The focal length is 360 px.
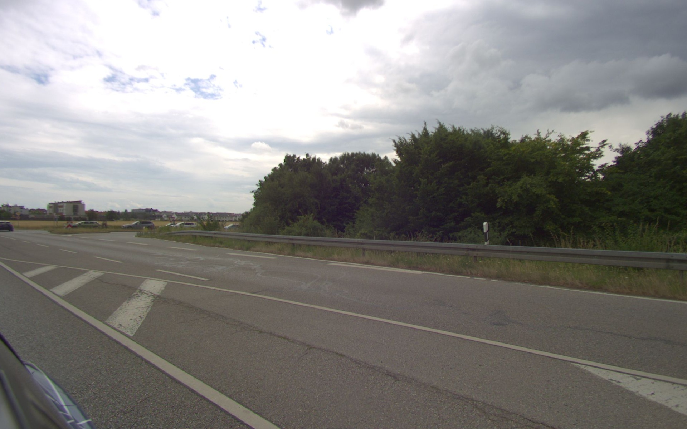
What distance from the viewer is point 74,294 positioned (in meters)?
7.17

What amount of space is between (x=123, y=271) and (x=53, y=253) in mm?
9434

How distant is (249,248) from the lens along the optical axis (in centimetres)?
1650

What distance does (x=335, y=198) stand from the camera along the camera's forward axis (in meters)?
30.3

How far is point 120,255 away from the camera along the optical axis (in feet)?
50.3

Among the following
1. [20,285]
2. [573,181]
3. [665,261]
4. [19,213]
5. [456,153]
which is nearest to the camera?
[665,261]

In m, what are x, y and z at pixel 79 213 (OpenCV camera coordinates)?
(-28.66, 0.02, 39.54)

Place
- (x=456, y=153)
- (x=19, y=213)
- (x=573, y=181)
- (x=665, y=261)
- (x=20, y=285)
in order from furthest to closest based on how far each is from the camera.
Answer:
1. (x=19, y=213)
2. (x=456, y=153)
3. (x=573, y=181)
4. (x=20, y=285)
5. (x=665, y=261)

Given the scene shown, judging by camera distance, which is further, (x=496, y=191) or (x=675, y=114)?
(x=675, y=114)

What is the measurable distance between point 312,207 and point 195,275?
667 inches

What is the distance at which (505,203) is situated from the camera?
15.2 m

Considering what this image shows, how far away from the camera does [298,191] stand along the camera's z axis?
25309 mm

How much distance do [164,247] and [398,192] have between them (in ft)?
42.5

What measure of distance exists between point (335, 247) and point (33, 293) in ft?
31.5

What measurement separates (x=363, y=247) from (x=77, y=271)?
340 inches

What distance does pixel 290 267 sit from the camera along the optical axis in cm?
1059

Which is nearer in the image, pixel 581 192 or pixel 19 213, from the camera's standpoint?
pixel 581 192

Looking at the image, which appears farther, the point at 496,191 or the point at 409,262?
the point at 496,191

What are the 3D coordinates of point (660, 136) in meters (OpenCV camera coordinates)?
(15.24, -3.52, 16.86)

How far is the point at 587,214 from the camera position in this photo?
15.3 m

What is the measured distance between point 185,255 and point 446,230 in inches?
458

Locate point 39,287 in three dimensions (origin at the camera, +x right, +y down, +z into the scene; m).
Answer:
(-6.72, 1.62, 8.03)

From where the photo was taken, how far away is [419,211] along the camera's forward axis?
16370 millimetres
